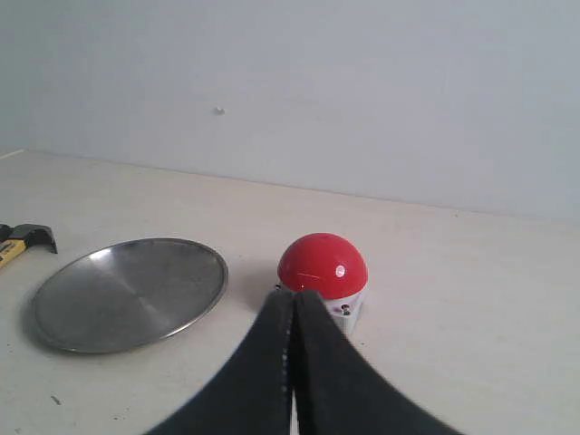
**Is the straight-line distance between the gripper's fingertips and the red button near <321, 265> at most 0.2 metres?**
No.

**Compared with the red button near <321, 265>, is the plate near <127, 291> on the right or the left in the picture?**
Left.

